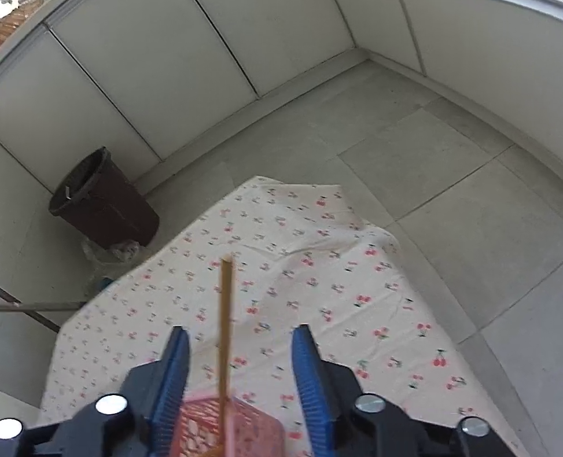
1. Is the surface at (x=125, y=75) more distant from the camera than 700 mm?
yep
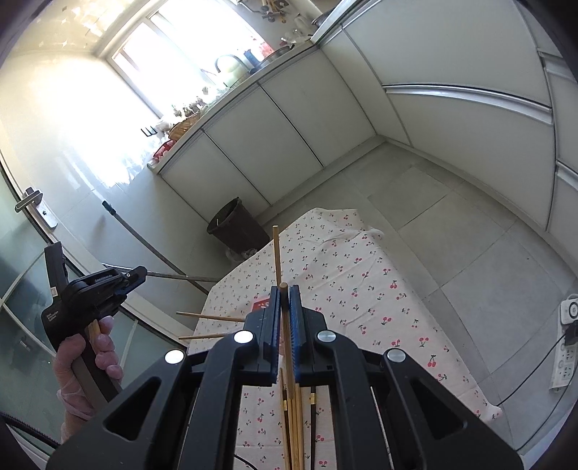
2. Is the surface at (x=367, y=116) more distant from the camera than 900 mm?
yep
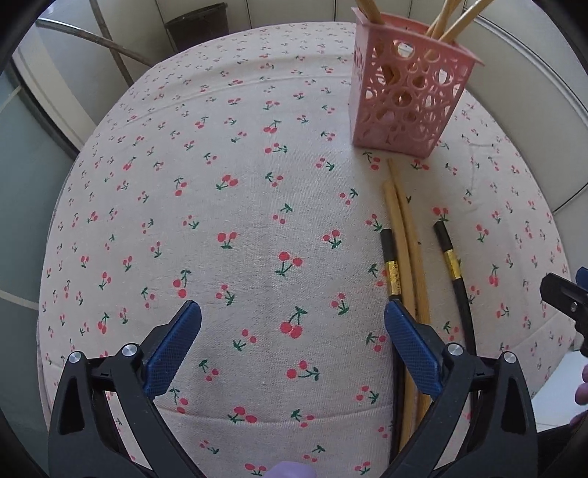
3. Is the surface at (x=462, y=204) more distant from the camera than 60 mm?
yep
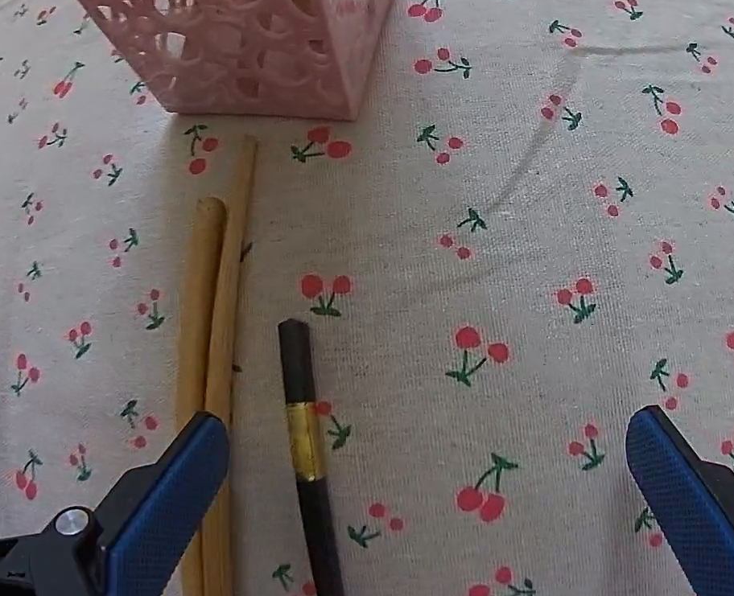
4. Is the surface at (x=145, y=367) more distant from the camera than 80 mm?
yep
